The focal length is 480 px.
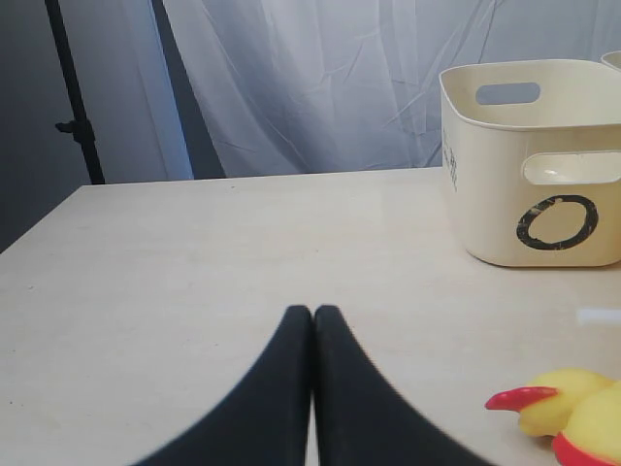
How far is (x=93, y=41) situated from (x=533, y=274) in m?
0.91

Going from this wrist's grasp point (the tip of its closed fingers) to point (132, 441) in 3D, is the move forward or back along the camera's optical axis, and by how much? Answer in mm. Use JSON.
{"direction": "forward", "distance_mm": 210}

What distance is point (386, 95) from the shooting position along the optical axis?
0.81m

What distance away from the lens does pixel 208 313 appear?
0.44 m

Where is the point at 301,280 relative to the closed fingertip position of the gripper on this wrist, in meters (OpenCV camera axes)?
(-0.009, 0.037, 0.354)

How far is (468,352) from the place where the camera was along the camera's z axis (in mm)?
370

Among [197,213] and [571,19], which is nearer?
[197,213]

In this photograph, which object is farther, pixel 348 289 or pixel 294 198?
pixel 294 198

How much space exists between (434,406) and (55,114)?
2.878ft

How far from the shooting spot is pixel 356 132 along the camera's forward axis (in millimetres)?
860

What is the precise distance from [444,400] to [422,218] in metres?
0.26

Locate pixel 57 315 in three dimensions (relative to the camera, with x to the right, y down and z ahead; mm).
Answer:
(-240, 99, 462)

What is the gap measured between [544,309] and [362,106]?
0.51m

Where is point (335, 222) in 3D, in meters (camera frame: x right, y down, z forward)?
(0.031, 0.014, 0.569)

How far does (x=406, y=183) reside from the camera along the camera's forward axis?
64.7cm

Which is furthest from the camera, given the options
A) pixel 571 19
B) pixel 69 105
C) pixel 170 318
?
pixel 69 105

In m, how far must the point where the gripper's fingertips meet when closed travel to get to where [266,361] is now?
0.03

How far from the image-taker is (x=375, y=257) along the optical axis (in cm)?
49.5

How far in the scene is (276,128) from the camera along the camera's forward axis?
0.92 m

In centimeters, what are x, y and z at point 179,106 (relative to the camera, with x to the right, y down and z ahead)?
(-27.6, -22.4, 102.4)

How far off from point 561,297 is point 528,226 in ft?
0.22

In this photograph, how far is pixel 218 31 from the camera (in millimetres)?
858

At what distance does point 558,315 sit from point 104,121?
0.93m

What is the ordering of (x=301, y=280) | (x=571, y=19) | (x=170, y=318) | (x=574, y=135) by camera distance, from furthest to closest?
(x=571, y=19) > (x=301, y=280) > (x=170, y=318) > (x=574, y=135)

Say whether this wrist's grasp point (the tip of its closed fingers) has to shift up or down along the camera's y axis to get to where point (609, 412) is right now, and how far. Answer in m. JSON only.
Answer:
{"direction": "down", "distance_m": 0.072}

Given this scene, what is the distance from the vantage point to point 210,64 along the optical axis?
0.91m

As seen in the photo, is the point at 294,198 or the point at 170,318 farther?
the point at 294,198
